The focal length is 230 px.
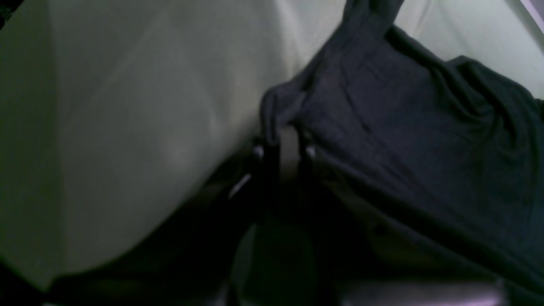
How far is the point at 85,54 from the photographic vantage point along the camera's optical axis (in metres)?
0.187

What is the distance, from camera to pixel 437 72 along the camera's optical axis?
0.896 ft

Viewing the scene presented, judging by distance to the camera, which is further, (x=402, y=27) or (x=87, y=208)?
(x=402, y=27)

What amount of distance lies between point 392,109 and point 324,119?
3.47 inches

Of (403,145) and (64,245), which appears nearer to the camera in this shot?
(64,245)

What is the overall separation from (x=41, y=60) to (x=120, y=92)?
6.2 cm

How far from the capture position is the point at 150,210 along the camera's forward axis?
0.181m

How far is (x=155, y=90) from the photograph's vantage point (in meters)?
0.196

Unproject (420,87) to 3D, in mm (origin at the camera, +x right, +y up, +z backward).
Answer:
(168, 80, -269)

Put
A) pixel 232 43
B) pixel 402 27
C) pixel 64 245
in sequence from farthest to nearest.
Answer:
pixel 402 27
pixel 232 43
pixel 64 245

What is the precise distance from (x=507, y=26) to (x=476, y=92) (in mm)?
167

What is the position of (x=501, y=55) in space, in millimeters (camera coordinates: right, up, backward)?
(325, 144, -327)

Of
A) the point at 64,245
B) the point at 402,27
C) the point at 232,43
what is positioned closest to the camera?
the point at 64,245

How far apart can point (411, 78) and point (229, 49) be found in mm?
208

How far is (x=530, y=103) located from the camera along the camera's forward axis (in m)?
0.313

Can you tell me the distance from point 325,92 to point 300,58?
44 millimetres

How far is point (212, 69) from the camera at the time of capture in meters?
0.212

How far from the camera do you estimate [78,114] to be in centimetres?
17.8

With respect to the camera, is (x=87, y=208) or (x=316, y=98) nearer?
(x=87, y=208)

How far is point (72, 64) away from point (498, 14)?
54.6 centimetres

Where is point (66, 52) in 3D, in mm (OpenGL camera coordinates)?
(-170, 84, -184)

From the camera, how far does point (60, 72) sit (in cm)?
18.0

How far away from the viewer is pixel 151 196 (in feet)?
0.598
